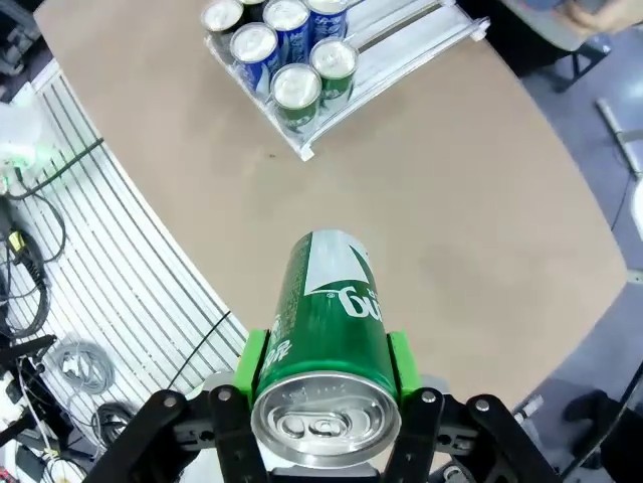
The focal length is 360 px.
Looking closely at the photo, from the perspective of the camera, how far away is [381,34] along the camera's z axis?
0.484 metres

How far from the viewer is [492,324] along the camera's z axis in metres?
0.517

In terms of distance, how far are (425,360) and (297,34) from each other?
1.573 ft

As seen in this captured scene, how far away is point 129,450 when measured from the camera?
0.251 feet

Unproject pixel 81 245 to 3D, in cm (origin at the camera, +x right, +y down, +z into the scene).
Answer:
(-48.5, -1.1, 62.5)

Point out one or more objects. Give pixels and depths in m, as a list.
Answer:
- green can [324, 338]: 0.110 m

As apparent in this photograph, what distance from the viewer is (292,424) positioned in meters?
0.106

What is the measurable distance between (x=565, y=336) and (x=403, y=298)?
1.058 feet

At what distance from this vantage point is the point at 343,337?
111 mm

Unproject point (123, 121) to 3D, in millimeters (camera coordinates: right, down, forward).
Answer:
(-310, -202, 485)

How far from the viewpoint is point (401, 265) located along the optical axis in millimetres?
508

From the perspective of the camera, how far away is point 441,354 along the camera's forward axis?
1.698 feet

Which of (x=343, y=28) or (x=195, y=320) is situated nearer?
(x=343, y=28)

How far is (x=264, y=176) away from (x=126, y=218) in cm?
32.6

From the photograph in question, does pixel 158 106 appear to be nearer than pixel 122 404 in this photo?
Yes

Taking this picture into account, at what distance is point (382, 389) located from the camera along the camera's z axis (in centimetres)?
9.9

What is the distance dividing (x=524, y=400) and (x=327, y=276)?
1835 mm

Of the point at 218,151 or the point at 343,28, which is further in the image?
the point at 218,151
